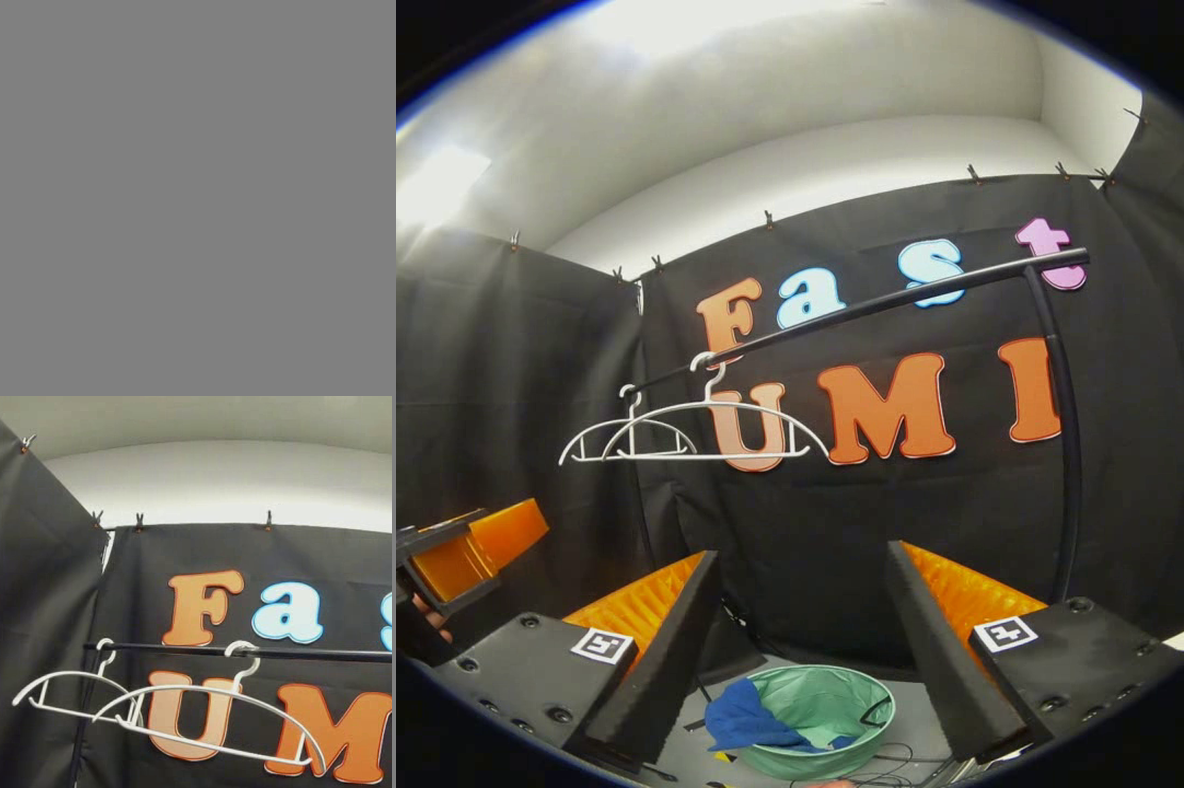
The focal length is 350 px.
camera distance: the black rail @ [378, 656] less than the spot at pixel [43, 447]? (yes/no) yes
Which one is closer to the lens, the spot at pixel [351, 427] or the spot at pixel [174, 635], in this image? the spot at pixel [174, 635]
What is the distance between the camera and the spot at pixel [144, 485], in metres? 2.52 metres
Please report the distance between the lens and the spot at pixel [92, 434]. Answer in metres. 2.63 metres
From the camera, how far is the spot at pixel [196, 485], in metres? 2.36 metres
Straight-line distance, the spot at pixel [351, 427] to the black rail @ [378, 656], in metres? 2.43 metres
